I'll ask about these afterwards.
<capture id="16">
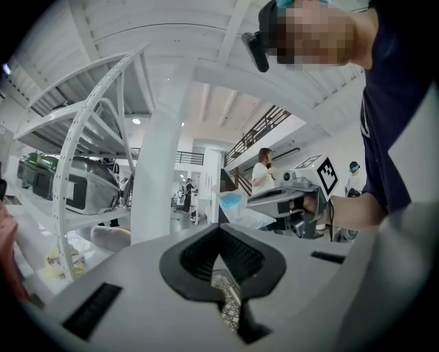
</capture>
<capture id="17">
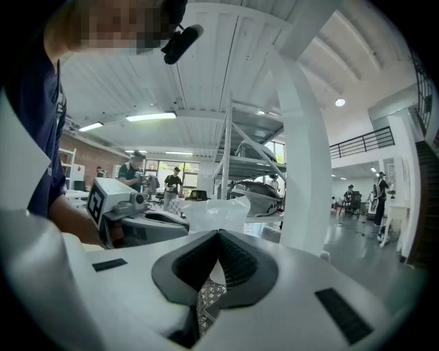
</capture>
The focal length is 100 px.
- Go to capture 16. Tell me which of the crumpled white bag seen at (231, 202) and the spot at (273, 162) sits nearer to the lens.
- The crumpled white bag seen at (231, 202)
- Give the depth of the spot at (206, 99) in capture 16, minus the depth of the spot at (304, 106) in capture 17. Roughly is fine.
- 384 cm
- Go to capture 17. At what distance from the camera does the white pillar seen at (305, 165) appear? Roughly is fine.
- 50 cm
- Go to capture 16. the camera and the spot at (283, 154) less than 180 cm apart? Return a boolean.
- False
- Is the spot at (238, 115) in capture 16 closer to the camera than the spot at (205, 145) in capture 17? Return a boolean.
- False
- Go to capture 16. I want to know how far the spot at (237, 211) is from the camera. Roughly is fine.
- 15 cm
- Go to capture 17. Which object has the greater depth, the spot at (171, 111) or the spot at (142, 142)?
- The spot at (142, 142)
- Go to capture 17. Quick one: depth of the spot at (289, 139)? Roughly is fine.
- 65 cm
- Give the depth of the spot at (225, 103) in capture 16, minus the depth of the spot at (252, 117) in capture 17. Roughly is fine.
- 372 cm
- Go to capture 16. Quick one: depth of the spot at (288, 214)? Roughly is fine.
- 15 cm
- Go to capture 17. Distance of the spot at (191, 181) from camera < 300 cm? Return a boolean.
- False
